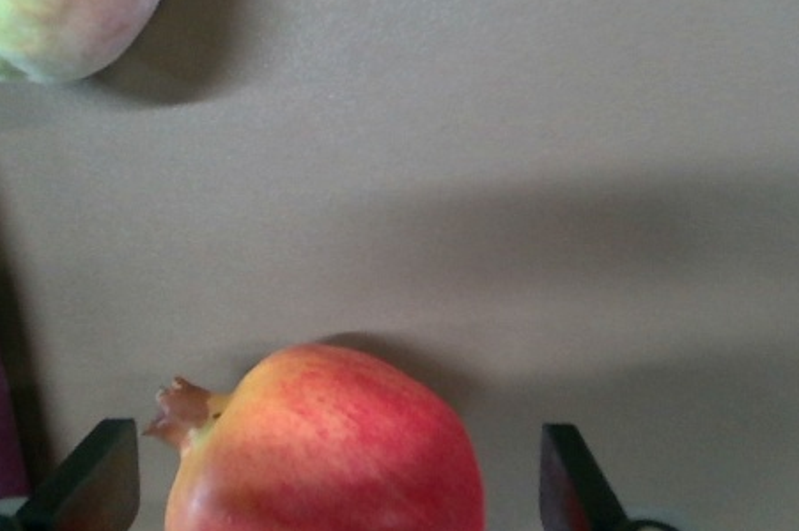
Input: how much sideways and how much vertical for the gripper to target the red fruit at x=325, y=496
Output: 0.3 centimetres to the left, 0.3 centimetres down
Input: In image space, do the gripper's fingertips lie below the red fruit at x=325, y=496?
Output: no
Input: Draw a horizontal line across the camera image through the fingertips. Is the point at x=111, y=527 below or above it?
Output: below
